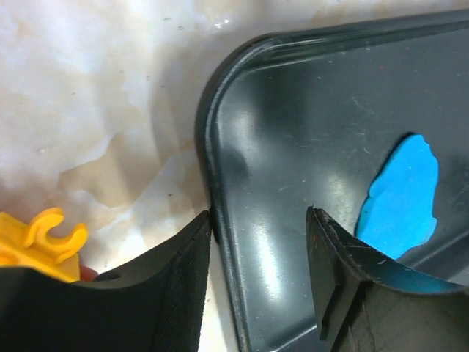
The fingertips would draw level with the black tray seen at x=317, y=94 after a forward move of 6.1 centimetres.
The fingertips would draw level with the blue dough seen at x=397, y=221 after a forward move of 5.6 centimetres.
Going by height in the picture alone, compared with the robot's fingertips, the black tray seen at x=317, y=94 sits higher.
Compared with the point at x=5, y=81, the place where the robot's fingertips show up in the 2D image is lower.
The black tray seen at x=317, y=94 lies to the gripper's right.
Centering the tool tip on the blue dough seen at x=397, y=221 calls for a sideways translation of 10.9 centimetres to the right.
